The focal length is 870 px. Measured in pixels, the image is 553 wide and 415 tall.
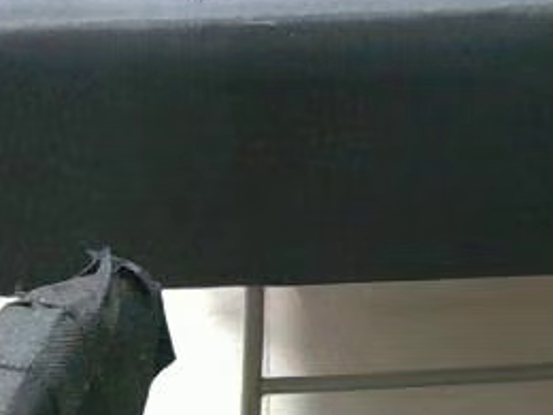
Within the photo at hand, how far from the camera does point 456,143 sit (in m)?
0.275

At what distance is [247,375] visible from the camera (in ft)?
2.758

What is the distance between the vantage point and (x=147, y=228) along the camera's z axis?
0.978ft

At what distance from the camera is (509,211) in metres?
0.284

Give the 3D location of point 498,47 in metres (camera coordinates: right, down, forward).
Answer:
(0.069, -0.049, 0.265)

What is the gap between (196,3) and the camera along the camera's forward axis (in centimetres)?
28.3

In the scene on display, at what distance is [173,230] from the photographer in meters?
0.297

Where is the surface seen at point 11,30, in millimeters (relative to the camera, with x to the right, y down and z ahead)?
(-81, -54, 280)

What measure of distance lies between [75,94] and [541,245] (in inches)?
6.29

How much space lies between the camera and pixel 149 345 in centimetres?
10.0

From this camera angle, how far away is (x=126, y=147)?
0.286 meters

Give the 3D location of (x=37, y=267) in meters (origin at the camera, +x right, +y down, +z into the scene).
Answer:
(-0.081, 0.021, 0.311)

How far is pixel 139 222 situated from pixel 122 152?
0.083 feet

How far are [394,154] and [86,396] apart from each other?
0.206 meters

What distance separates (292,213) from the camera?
0.290 metres

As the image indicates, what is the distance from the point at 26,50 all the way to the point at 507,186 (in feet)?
0.517

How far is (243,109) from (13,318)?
19.8 centimetres
